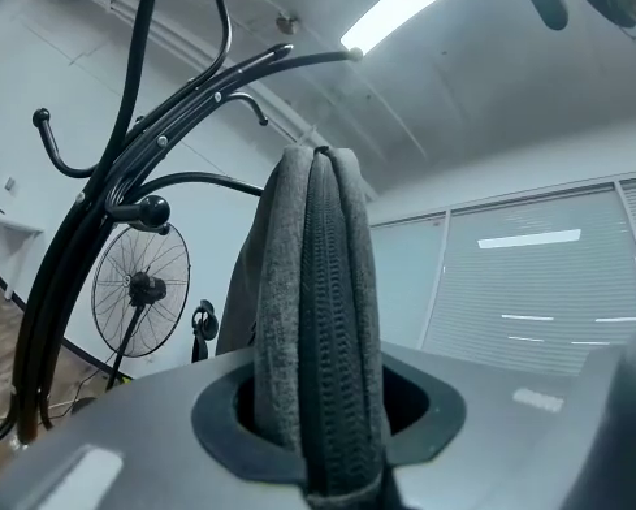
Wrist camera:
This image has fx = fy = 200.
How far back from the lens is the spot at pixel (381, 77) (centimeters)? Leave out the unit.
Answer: 140.1
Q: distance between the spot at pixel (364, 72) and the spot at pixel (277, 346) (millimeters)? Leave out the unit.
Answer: 2268
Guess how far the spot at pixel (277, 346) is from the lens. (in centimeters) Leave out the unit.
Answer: 6.9
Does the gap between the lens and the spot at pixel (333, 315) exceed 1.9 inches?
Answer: Yes
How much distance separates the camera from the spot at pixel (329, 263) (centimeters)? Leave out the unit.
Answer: 8.1
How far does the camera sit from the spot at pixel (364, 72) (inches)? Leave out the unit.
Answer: 55.6
